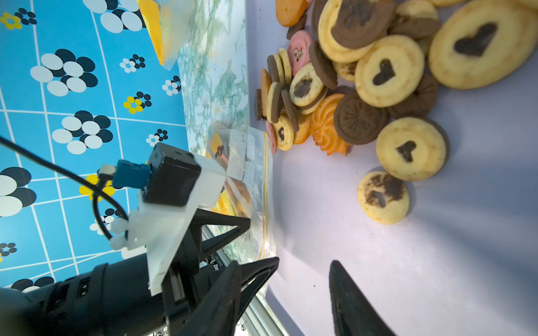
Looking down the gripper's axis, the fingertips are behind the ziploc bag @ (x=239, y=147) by 0.179 metres.
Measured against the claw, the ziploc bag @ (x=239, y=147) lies left.
